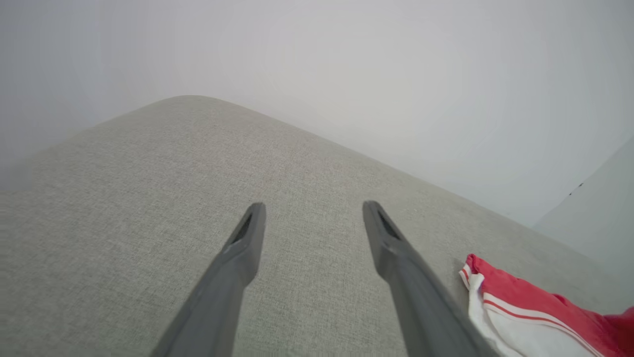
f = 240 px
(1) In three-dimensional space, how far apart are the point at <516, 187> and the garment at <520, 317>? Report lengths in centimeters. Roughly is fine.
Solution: Approximately 58 centimeters.
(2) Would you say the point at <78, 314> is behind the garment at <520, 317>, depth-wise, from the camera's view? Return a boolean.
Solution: False
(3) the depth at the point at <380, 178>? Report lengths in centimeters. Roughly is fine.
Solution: Approximately 40 centimeters.
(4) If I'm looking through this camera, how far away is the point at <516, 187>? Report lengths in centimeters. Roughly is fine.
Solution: Approximately 68 centimeters.
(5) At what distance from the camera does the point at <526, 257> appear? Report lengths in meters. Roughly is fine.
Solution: Approximately 0.35 meters.
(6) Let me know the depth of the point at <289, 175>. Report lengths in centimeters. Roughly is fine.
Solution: Approximately 32 centimeters.
